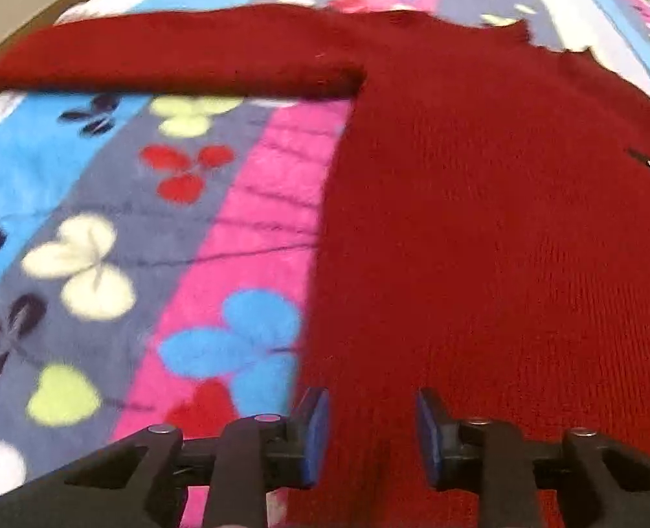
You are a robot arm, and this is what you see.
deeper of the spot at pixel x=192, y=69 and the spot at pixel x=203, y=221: the spot at pixel x=192, y=69
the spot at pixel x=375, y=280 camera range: 0.26 m
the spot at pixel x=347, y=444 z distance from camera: 0.20 m
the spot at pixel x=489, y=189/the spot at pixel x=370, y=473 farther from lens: the spot at pixel x=489, y=189
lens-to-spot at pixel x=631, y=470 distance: 0.07 m
